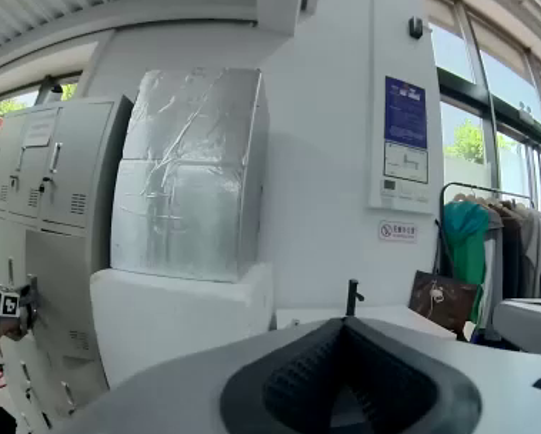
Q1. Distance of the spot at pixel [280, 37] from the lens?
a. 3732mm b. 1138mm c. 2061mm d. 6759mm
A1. b

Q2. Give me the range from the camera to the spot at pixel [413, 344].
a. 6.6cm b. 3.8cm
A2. a

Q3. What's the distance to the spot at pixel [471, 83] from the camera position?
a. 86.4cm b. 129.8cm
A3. b

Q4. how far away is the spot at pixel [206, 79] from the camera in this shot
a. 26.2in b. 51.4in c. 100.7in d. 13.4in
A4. a

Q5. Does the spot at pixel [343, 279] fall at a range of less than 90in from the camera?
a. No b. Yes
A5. b

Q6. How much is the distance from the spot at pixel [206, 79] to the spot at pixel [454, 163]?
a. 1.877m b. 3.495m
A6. a

